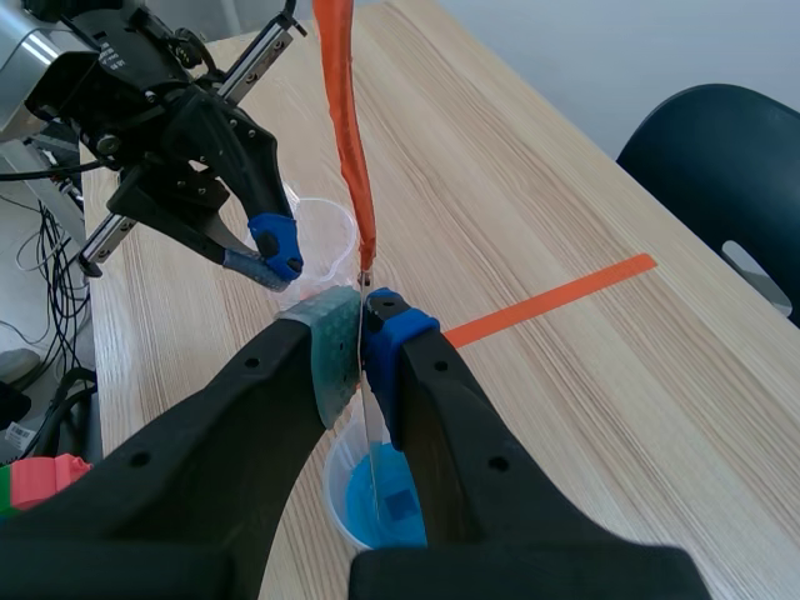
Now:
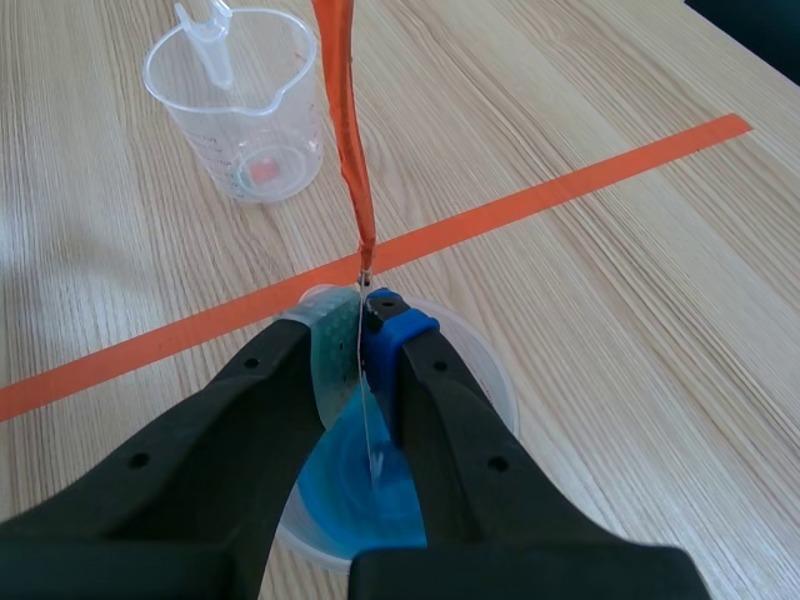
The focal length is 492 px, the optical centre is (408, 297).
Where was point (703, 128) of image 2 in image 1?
[622, 264]
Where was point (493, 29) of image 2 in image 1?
[476, 182]
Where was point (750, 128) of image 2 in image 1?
[656, 264]
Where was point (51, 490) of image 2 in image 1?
hidden
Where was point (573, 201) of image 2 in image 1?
[529, 321]
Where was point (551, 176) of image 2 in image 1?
[515, 302]
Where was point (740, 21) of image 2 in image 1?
[658, 173]
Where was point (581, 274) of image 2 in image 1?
[532, 374]
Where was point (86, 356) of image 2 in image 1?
hidden
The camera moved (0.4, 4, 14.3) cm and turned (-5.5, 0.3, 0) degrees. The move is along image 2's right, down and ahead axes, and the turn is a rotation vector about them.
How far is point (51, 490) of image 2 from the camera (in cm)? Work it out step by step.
In image 1: hidden, so can't triangulate
Depth ≈ 23.7 cm
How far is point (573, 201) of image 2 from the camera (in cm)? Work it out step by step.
In image 1: (529, 321)
Lens distortion: small
With the camera's turn undone = (529, 321) rotated by (5.5, -0.3, 0) degrees = (526, 274)
Disparity in y = 274 − 201 = 73 px
Pixels from centre = 274 − 297 = -23 px
Depth = (focal length × move down − pixels from centre × move ahead) / disparity = (492 × 4 − (-23) × 14.3) / 73 = (1968 − (-328.9)) / 73 = 2296.9 / 73 = 31.5 cm
